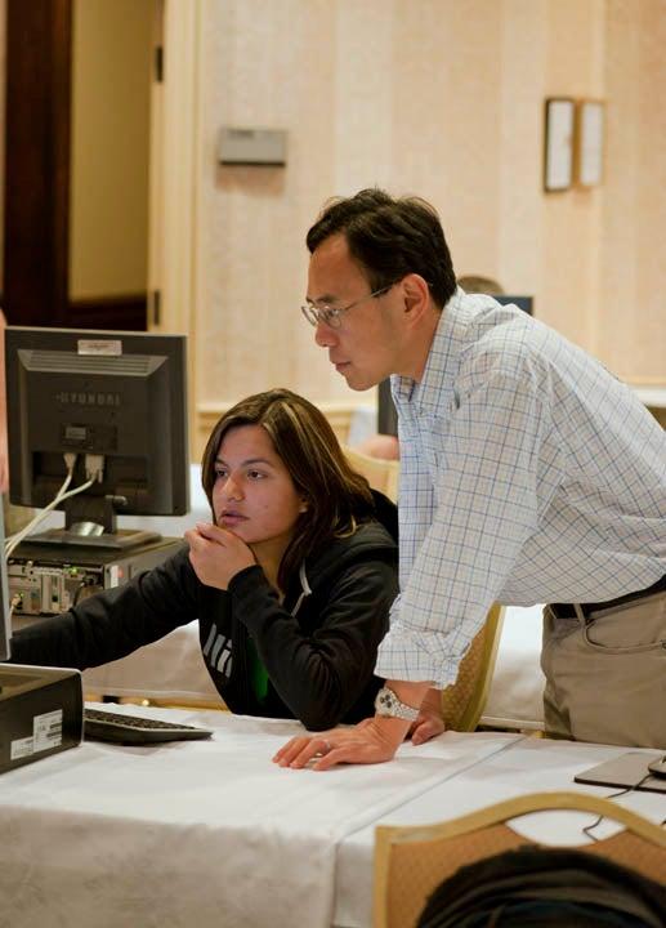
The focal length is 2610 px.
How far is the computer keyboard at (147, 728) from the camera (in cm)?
404.6
